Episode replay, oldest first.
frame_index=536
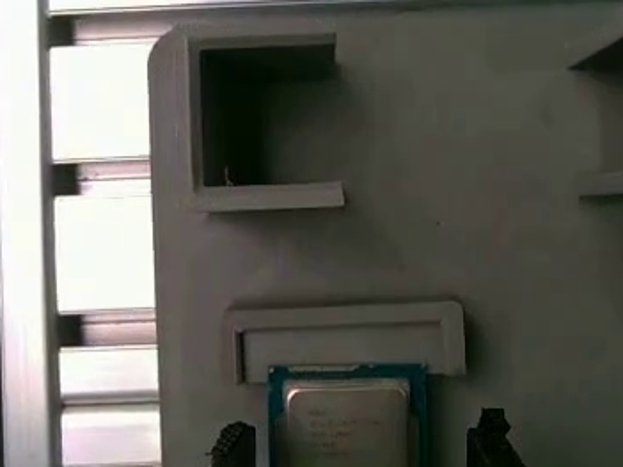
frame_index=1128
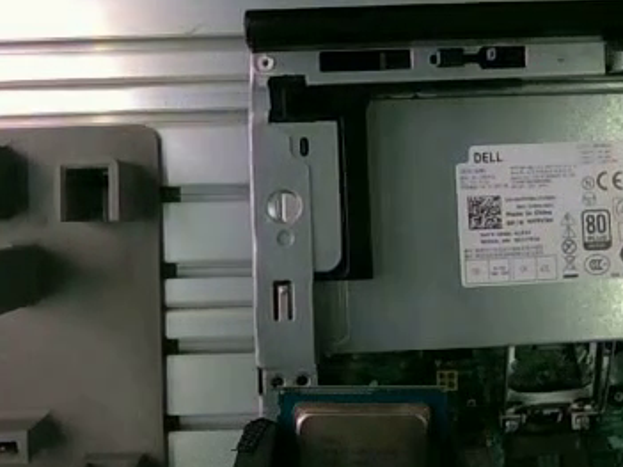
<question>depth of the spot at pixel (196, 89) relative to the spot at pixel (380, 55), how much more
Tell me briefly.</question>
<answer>Close to 0.168 m.</answer>
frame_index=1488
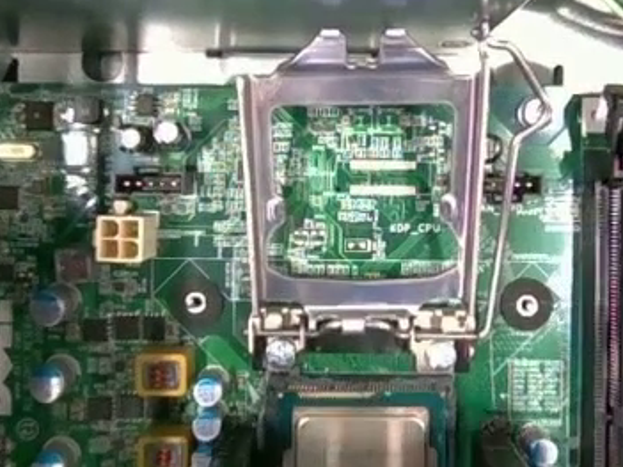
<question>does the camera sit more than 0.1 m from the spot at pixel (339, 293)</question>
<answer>Yes</answer>
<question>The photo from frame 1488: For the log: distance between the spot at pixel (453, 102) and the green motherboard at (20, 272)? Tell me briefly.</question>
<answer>Close to 0.104 m.</answer>
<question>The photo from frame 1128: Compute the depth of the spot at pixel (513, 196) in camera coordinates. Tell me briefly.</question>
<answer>Its depth is about 0.213 m.</answer>
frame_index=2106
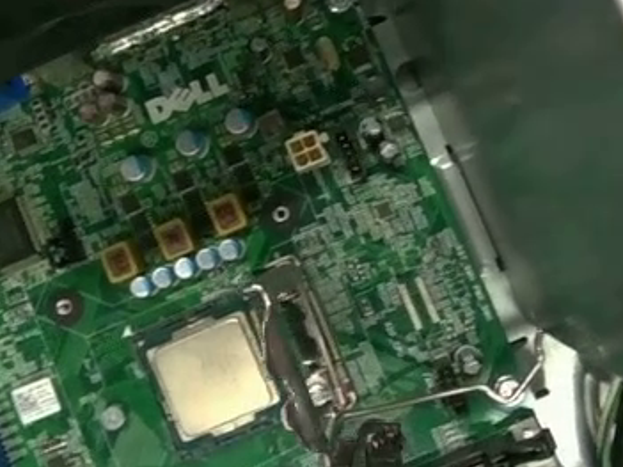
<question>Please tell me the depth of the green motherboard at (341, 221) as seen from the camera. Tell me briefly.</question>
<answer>About 0.222 m from the camera.</answer>
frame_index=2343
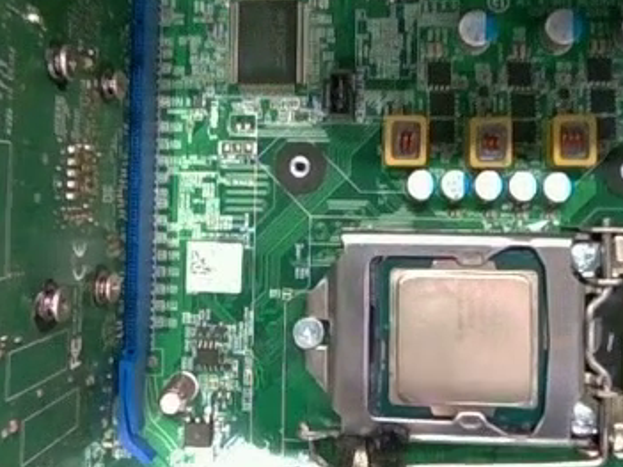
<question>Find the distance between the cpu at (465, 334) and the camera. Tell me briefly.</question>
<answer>I'd say 0.157 m.</answer>
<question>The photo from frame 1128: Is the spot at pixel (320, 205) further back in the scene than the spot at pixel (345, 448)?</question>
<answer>Yes</answer>
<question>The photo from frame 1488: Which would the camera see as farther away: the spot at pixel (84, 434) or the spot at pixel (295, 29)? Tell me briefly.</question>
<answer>It would be the spot at pixel (84, 434).</answer>
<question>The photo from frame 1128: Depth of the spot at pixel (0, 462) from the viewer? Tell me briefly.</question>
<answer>0.372 m or so.</answer>
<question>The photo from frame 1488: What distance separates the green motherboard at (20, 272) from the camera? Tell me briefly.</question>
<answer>That's 0.163 m.</answer>
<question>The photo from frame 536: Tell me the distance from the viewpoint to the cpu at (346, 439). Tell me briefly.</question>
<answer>0.169 m.</answer>
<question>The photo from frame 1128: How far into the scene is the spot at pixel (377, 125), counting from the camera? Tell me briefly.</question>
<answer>Depth: 0.212 m.</answer>
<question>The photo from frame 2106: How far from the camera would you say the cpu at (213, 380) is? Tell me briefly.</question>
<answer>About 0.218 m.</answer>
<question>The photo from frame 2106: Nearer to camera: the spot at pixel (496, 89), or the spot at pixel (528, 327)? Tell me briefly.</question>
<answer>That would be the spot at pixel (496, 89).</answer>
